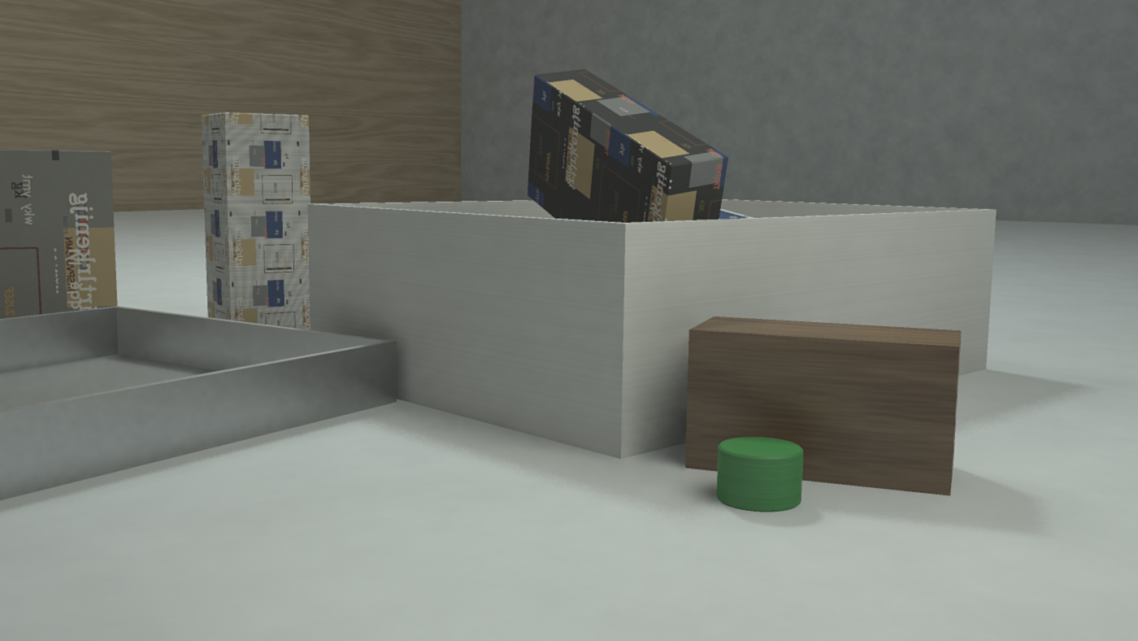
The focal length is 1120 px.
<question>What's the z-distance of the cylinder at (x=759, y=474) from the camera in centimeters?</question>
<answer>48.6</answer>
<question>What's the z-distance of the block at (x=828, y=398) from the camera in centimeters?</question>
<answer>53.0</answer>
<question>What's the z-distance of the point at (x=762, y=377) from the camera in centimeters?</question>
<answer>54.0</answer>
